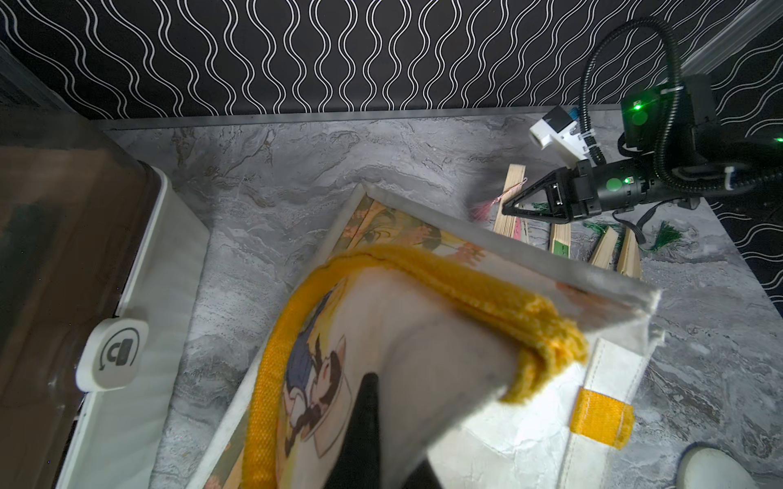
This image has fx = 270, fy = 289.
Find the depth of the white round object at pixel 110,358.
209mm

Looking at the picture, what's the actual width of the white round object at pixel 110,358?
44mm

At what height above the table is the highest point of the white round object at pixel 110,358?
156mm

